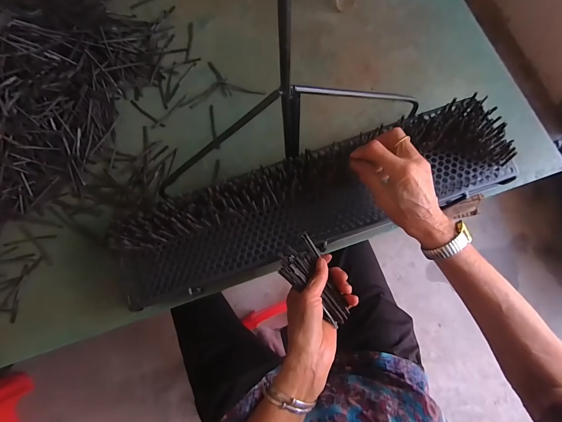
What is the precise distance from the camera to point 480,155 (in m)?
0.423

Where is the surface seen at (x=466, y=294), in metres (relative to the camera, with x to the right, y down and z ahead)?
(0.229, 0.103, 0.351)

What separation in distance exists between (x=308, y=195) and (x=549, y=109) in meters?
1.408

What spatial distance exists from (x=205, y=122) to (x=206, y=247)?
0.882 feet

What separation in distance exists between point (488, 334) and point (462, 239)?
12.9cm

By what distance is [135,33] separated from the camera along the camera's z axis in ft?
1.981

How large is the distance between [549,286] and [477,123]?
42.30 inches

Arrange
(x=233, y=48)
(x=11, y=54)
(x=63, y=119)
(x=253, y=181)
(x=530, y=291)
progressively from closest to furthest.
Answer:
(x=253, y=181), (x=11, y=54), (x=63, y=119), (x=233, y=48), (x=530, y=291)

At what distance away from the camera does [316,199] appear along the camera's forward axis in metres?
0.428

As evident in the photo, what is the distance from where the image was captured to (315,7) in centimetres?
63.0

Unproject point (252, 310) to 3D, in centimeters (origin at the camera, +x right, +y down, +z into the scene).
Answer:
(-10.7, 37.6, 107.8)

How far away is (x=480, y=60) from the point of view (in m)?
0.571

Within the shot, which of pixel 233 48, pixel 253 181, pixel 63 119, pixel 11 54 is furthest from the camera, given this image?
pixel 233 48

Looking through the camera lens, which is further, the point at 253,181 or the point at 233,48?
the point at 233,48

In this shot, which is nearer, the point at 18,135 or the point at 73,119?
the point at 18,135

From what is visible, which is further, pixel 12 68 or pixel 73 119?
pixel 73 119

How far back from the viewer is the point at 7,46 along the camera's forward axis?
446 mm

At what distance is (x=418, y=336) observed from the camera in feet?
3.505

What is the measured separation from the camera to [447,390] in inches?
39.56

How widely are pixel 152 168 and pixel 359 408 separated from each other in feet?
1.698

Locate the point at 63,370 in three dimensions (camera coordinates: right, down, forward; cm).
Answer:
(-78.8, 57.8, 103.0)

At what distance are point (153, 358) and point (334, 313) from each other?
2.987ft

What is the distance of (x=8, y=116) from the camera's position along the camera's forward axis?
46.5 cm
